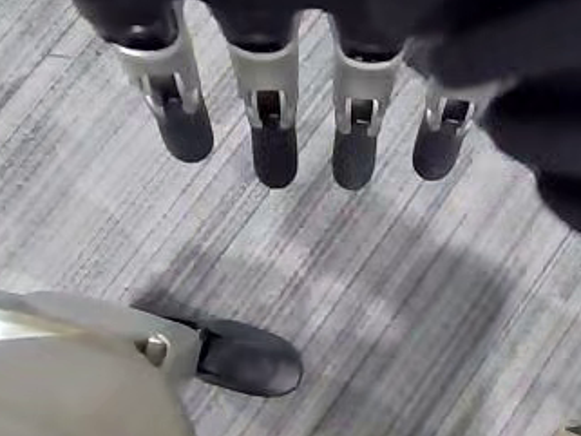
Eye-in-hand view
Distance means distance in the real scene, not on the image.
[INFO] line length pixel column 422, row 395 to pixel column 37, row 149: 47 cm
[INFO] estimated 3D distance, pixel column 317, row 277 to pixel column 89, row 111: 29 cm
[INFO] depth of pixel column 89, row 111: 62 cm
